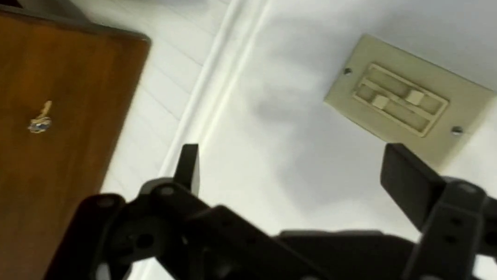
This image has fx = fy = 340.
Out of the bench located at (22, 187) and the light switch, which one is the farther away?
The bench.
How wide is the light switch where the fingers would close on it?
~3 inches.
